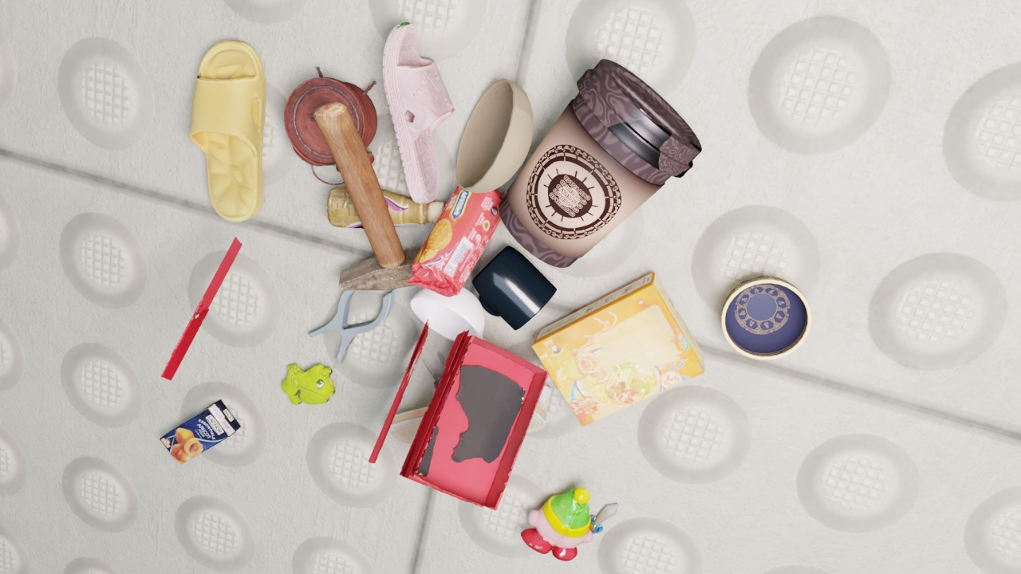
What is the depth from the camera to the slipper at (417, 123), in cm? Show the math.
Opposite edges: (393, 27), (434, 199)
True span across the view ≈ 23.9 cm
Span in pixels = sqrt((434 - 393)^2 + (199 - 27)^2) = 177 px
Focal length ≈ 730 px
Depth = focal length * true span / span in pixels = 730 * 23.9 / 177 = 98.6 cm
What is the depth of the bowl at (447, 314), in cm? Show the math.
Opposite edges: (412, 310), (484, 310)
True span across the view ≈ 10.7 cm
Span in pixels = 484 - 412 = 72 px
Depth = focal length * true span / span in pixels = 730 * 10.7 / 72 = 108.5 cm
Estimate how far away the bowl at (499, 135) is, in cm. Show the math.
Opposite edges: (513, 82), (476, 192)
True span across the view ≈ 15.3 cm
Span in pixels = sqrt((513 - 476)^2 + (192 - 82)^2) = 116 px
Depth = focal length * true span / span in pixels = 730 * 15.3 / 116 = 96.3 cm
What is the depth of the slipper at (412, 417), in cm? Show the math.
Opposite edges: (392, 427), (548, 413)
True span across the view ≈ 24.2 cm
Span in pixels = sqrt((548 - 392)^2 + (427 - 413)^2) = 157 px
Depth = focal length * true span / span in pixels = 730 * 24.2 / 157 = 112.5 cm
